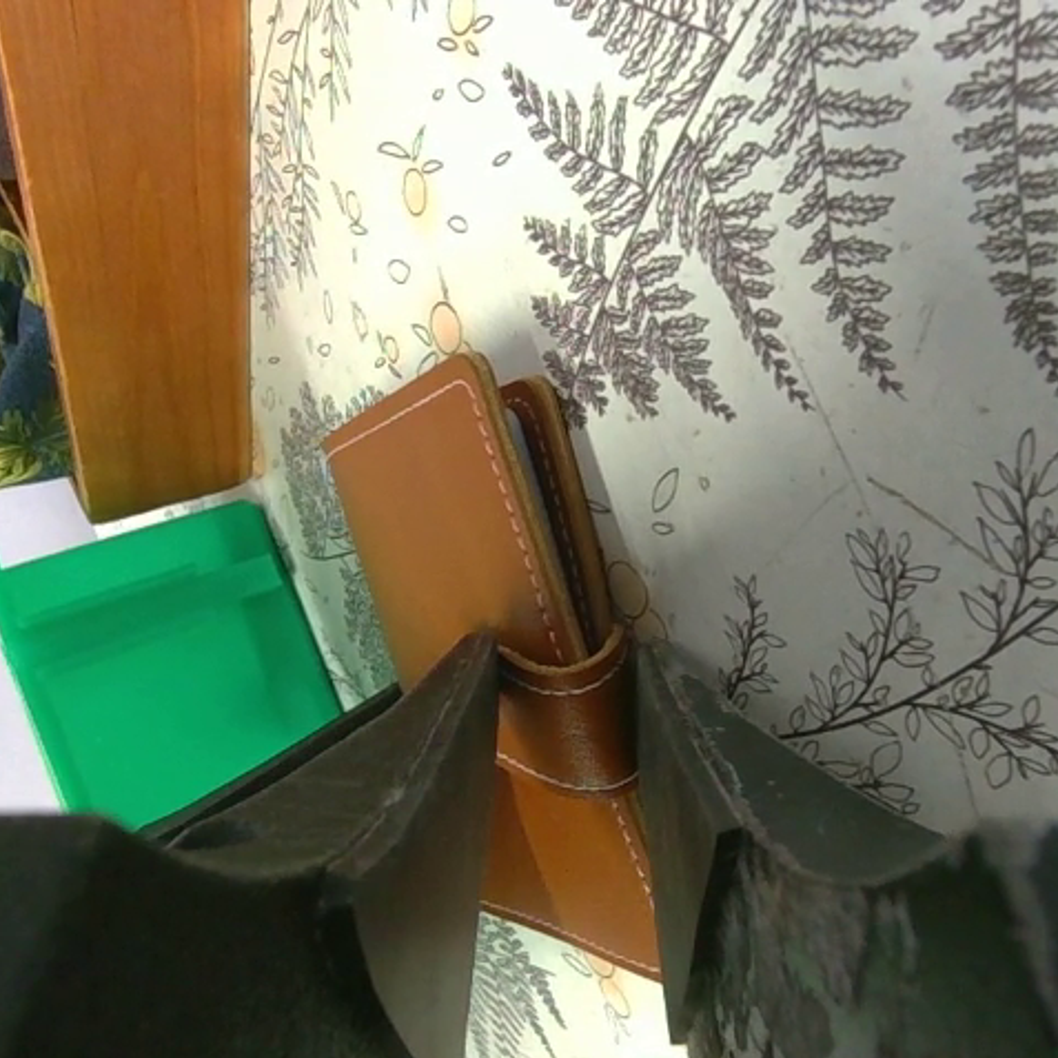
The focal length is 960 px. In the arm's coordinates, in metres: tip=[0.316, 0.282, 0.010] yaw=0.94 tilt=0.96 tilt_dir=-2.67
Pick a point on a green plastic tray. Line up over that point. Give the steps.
Green plastic tray: pixel (163, 659)
Spot straight below the gripper: (569, 661)
Gap right in the image ≈ -0.151 m
Gap up in the image ≈ -0.071 m
Image right, in the arm's axes = (cos(yaw), sin(yaw)) = (cos(0.94), sin(0.94)) = (0.590, 0.808)
Image up, in the arm's axes = (-sin(yaw), cos(yaw)) = (-0.808, 0.590)
Move = gap right × image right + gap up × image up = -0.151 × (0.590, 0.808) + (-0.071) × (-0.808, 0.590) = (-0.032, -0.164) m
Goal = tip + move = (0.316, 0.282) + (-0.032, -0.164) = (0.284, 0.118) m
Distance to move = √((-0.032)² + (-0.164)²) = 0.167 m
Already lined up (within 0.02 m)? 0.167 ≥ 0.02, so no
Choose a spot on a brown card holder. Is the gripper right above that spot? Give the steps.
Brown card holder: pixel (464, 504)
Spot straight below the gripper: (569, 661)
Gap right in the image ≈ -0.026 m
Gap up in the image ≈ 0.017 m
Image right, in the arm's axes = (cos(yaw), sin(yaw)) = (cos(0.94), sin(0.94)) = (0.590, 0.808)
Image up, in the arm's axes = (-sin(yaw), cos(yaw)) = (-0.808, 0.590)
Move = gap right × image right + gap up × image up = -0.026 × (0.590, 0.808) + 0.017 × (-0.808, 0.590) = (-0.029, -0.011) m
Goal = tip + move = (0.316, 0.282) + (-0.029, -0.011) = (0.287, 0.271) m
Distance to move = √((-0.029)² + (-0.011)²) = 0.031 m
Lined up (within 0.02 m)? 0.031 ≥ 0.02, so no
